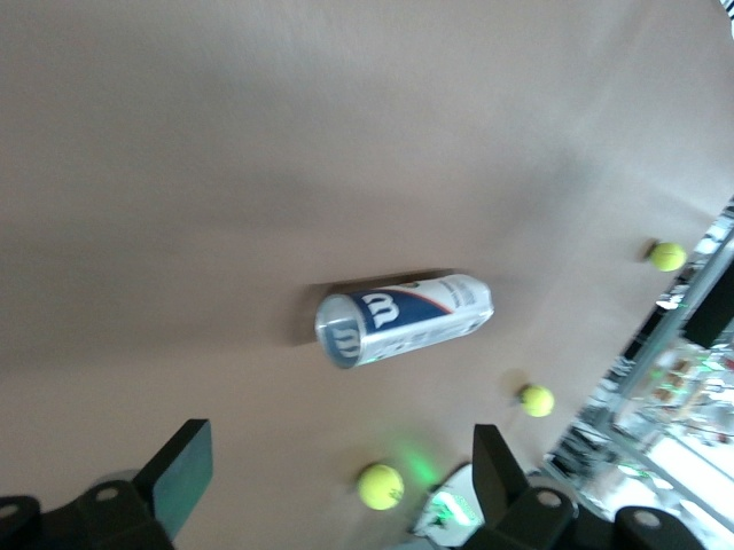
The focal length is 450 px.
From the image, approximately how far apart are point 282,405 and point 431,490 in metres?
0.628

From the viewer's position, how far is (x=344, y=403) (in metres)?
0.584

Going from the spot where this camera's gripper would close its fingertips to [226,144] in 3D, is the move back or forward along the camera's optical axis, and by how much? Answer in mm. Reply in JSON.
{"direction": "forward", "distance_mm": 152}

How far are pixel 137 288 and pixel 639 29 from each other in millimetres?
639

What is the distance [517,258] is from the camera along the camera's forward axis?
0.665m

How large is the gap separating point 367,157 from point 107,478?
37.7 centimetres

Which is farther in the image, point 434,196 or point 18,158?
point 434,196

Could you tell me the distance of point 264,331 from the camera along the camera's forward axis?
432 millimetres

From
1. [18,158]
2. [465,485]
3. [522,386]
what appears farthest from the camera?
[465,485]

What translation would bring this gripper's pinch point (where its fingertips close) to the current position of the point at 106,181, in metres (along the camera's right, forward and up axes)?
(-0.159, 0.117, 0.125)

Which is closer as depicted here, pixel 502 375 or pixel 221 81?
pixel 221 81

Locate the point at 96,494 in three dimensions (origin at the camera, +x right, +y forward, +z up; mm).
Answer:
(-66, 106, -52)

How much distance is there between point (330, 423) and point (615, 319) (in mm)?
905

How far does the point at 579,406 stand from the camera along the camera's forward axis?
4.720 feet

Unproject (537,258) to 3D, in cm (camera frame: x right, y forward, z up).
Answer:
(26.5, 70.4, 3.4)

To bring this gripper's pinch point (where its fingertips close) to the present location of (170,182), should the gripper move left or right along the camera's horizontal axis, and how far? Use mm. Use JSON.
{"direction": "left", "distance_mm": 128}

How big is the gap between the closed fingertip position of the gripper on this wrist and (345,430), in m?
0.481

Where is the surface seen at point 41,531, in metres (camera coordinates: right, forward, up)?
(-0.075, 0.101, -0.058)

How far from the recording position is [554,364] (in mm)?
1048

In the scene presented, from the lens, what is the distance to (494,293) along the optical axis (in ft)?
2.231

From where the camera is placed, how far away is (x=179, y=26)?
0.262 meters

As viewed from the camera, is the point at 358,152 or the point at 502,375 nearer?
the point at 358,152

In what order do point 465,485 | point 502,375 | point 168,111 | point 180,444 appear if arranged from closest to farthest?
point 180,444
point 168,111
point 502,375
point 465,485

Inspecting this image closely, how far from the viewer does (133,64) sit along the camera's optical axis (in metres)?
0.258

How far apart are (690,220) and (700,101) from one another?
44.6 centimetres

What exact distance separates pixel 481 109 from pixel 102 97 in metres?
0.341

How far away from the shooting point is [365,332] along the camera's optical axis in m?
0.422
